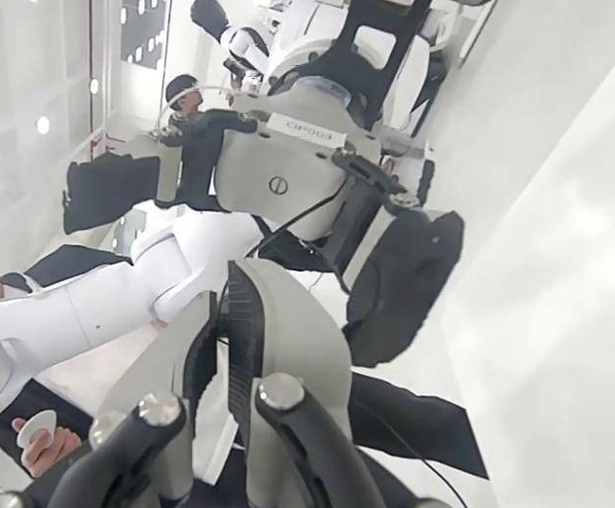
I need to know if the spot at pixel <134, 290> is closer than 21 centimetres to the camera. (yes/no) No.
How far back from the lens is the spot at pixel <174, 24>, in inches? Somewhere near 233.2 inches.
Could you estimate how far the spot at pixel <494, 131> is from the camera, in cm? Somewhere near 211.9 centimetres.
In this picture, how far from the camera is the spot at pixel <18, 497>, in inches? 2.3 inches, roughly.
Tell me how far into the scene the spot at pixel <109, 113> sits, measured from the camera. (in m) I'd estimate 6.148 metres.
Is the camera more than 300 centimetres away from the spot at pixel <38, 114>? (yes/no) Yes.
